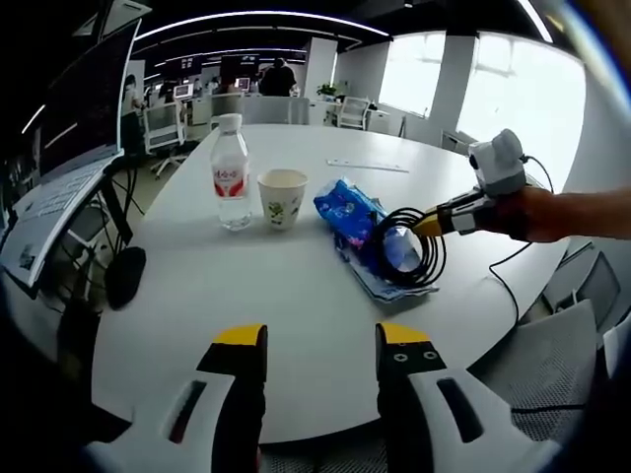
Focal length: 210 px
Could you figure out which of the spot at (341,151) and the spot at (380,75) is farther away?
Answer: the spot at (380,75)
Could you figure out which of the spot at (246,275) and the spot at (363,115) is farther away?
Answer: the spot at (363,115)
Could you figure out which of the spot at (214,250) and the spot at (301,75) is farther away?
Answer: the spot at (301,75)
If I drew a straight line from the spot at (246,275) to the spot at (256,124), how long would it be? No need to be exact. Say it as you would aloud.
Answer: ninety-eight centimetres
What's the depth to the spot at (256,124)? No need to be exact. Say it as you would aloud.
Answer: ninety-six centimetres
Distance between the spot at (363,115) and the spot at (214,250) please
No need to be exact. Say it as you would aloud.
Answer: three hundred fifty-three centimetres
